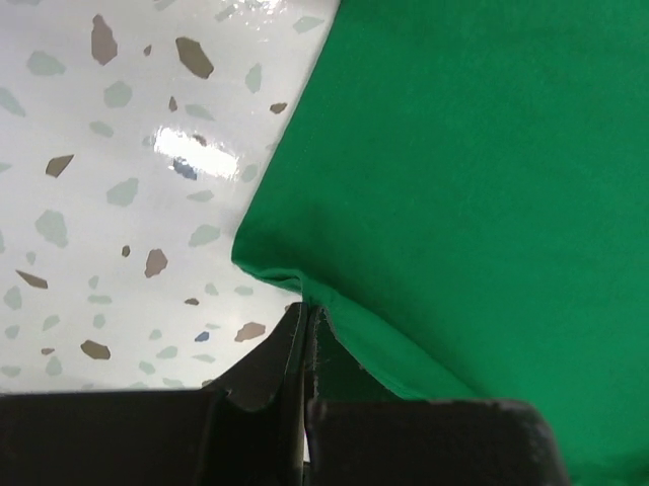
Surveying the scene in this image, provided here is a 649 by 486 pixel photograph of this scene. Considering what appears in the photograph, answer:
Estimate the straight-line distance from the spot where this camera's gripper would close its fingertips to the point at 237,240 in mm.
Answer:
102

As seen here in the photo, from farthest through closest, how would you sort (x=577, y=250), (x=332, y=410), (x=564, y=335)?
(x=564, y=335) → (x=577, y=250) → (x=332, y=410)

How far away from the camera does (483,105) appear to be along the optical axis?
0.214 metres

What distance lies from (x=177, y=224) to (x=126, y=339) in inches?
3.63

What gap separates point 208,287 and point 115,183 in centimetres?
7.9

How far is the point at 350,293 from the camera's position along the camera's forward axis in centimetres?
25.9

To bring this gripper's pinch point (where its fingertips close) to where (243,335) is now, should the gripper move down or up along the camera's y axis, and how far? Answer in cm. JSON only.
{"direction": "down", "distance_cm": 3.5}

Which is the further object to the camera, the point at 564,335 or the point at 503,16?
the point at 564,335

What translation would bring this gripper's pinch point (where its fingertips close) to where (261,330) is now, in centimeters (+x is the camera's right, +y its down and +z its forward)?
(-3.8, 3.2, 11.5)

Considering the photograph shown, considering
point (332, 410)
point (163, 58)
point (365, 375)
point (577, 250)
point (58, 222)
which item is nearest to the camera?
point (332, 410)

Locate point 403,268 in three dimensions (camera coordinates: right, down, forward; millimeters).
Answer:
(46, 14, 253)

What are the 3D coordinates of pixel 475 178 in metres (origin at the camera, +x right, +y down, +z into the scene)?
(0.084, -0.040, 0.231)

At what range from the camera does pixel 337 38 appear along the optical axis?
19.4 centimetres

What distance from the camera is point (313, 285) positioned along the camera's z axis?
0.249 meters

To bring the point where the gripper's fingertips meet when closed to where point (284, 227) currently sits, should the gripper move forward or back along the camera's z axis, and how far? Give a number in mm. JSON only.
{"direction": "forward", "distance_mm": 84}

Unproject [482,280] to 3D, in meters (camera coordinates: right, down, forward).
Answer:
(0.100, 0.023, 0.262)

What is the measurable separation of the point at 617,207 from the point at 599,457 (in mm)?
241

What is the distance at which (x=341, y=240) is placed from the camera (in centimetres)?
24.0

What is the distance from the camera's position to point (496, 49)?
202 mm

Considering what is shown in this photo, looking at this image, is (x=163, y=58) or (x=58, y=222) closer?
(x=163, y=58)

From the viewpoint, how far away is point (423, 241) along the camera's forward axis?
24.6cm

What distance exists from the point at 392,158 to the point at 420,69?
4.8 cm

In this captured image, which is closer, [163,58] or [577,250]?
[163,58]

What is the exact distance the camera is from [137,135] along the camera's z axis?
0.206 m

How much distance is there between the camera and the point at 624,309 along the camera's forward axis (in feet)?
0.918

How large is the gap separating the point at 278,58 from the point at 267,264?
0.115 meters

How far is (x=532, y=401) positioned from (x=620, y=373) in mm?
70
